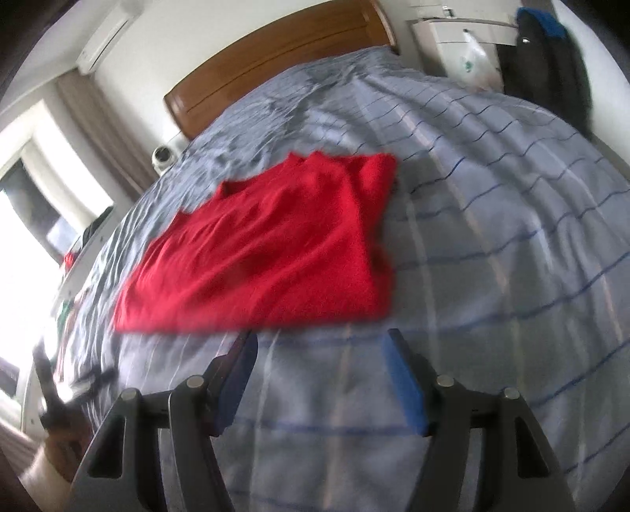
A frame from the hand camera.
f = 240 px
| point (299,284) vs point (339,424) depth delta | 6 centimeters |
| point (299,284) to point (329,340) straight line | 5 centimeters |
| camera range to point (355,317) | 14 centimeters |
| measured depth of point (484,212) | 15 centimeters |
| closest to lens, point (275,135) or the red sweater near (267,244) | the red sweater near (267,244) |
